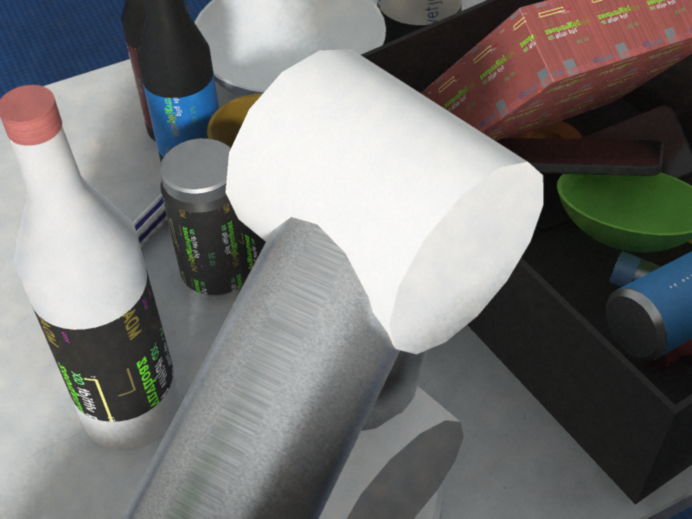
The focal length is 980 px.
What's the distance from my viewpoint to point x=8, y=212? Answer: Roughly 88.9 cm.
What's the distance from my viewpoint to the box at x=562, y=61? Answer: Roughly 69.7 cm.
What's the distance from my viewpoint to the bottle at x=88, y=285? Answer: Roughly 58.7 cm.
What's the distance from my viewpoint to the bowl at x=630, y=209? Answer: Roughly 78.8 cm.
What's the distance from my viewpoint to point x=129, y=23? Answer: Roughly 84.7 cm.
